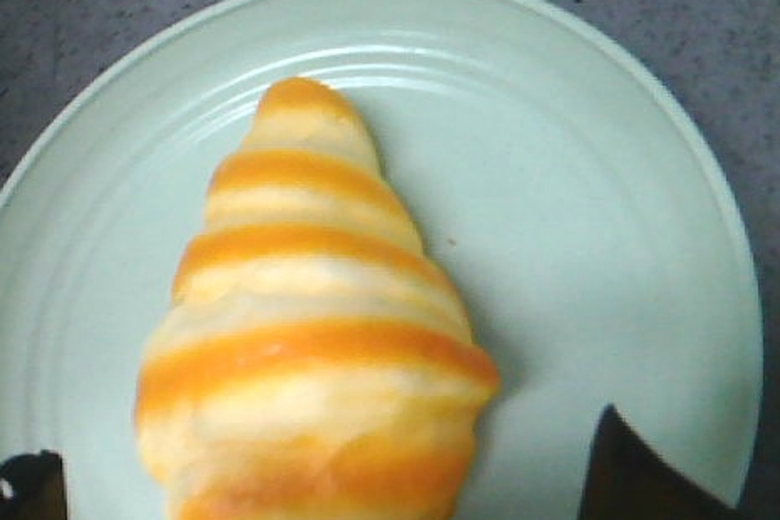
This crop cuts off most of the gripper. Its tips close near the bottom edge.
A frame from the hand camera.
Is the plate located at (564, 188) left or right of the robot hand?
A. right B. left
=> A
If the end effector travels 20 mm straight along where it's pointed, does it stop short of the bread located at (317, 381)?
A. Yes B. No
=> A
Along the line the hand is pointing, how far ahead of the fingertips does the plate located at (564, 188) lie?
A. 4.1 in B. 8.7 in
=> A
